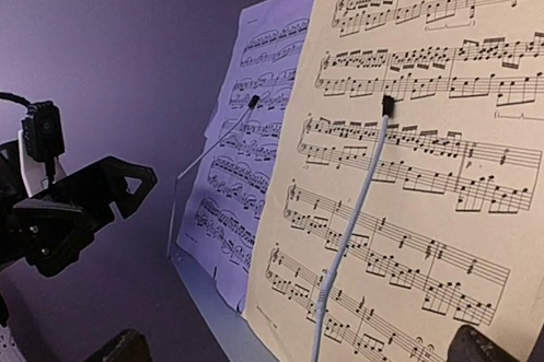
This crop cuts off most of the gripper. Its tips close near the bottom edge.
### Would moving the gripper 200 millimetres in its pointing direction leave it still before the page at (469,21)? (Y/N)
N

### Need to know: does aligning with the page at (469,21) require a leftward move of the jaws? (Y/N)
N

### Gripper-frame vertical error to the page at (469,21)?
83 millimetres up

